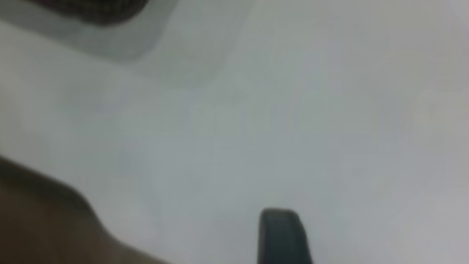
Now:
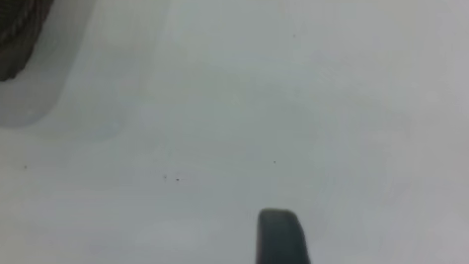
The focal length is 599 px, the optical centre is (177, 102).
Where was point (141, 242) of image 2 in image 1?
[213, 188]
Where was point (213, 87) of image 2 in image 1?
[303, 50]
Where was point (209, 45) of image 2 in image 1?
[307, 5]
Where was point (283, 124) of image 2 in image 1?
[363, 98]
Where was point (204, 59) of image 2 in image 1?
[300, 19]
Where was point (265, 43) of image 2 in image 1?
[363, 9]
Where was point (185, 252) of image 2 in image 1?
[248, 203]
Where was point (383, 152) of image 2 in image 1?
[452, 141]
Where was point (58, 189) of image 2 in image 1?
[148, 128]
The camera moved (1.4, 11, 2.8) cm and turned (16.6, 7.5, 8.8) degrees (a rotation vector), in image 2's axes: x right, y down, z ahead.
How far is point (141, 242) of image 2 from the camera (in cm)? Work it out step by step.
Match in image 1: (213, 188)
Lens distortion: small
Without the rotation = (213, 188) rotated by (-16.6, -7.5, -8.8) degrees = (162, 377)
Shift in y = 377 − 242 = 135 px
Pixels from centre = 377 − 102 = 275 px
Depth = (focal length × move down − pixels from centre × move ahead) / shift = (599 × 11 − 275 × 2.8) / 135 = (6589 − 770) / 135 = 5819 / 135 = 43.1 cm
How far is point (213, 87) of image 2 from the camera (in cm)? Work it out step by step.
Match in image 1: (303, 50)
Lens distortion: small
Without the rotation = (303, 50) rotated by (-16.6, -7.5, -8.8) degrees = (228, 212)
Shift in y = 212 − 87 = 125 px
Pixels from centre = 212 − 102 = 110 px
Depth = (focal length × move down − pixels from centre × move ahead) / shift = (599 × 11 − 110 × 2.8) / 125 = (6589 − 308) / 125 = 6281 / 125 = 50.2 cm
